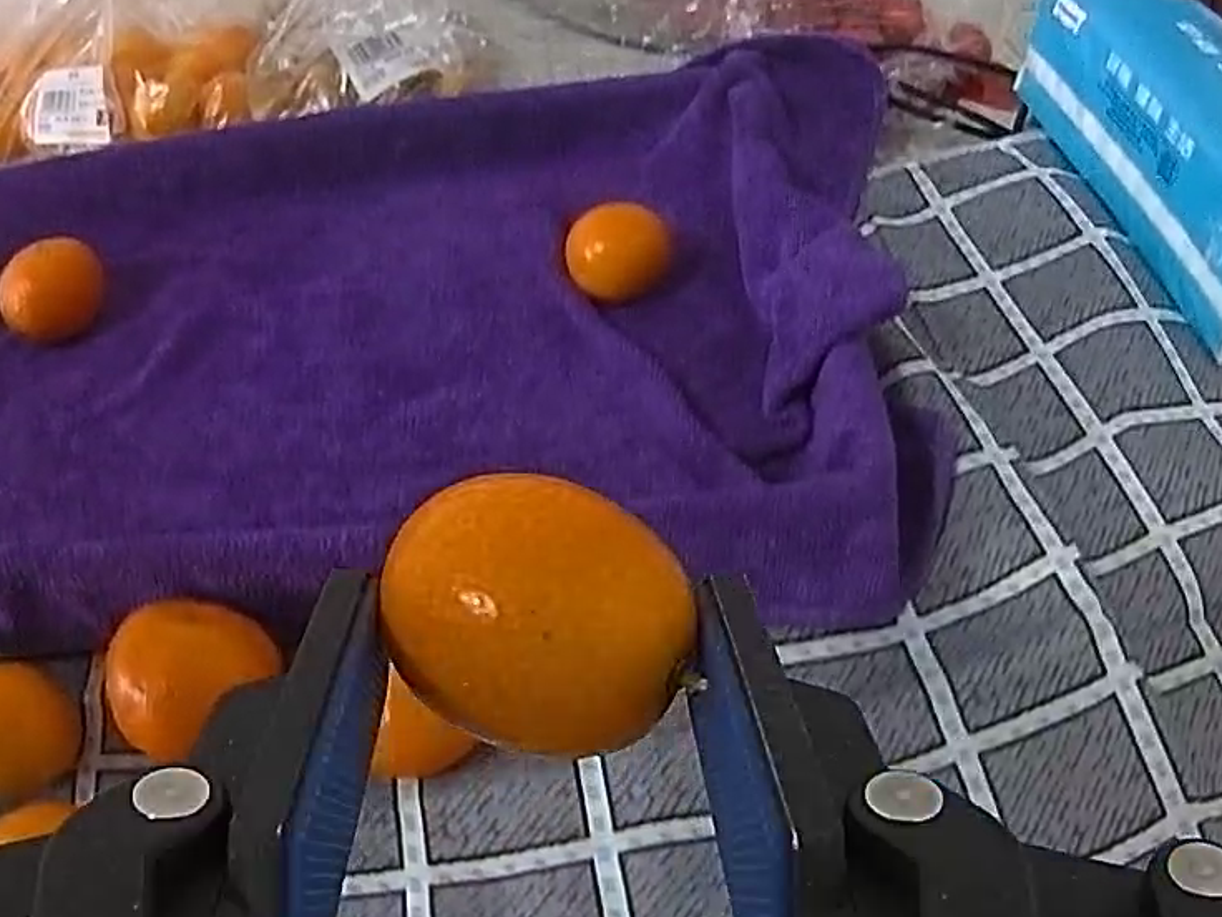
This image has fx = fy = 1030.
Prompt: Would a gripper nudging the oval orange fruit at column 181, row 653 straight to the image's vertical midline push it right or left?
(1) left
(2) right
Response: (2)

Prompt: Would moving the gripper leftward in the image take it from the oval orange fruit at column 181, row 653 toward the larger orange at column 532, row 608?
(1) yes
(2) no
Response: (2)

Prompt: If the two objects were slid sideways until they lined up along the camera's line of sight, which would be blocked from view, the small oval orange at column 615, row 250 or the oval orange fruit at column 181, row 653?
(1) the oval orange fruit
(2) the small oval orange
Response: (2)

